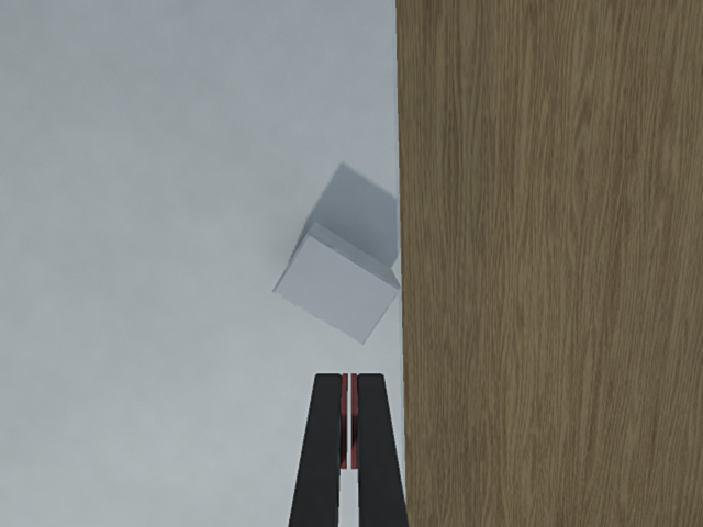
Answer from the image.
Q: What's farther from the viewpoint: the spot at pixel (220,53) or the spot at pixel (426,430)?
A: The spot at pixel (426,430), it's more distant.
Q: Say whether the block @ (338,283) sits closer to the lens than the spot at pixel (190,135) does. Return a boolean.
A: true
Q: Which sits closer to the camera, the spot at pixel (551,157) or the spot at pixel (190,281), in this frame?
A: The spot at pixel (190,281), I think.
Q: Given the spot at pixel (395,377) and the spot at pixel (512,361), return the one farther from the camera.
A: That's the spot at pixel (512,361).
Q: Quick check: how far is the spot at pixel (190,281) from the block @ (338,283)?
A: Close to 8.8 cm.
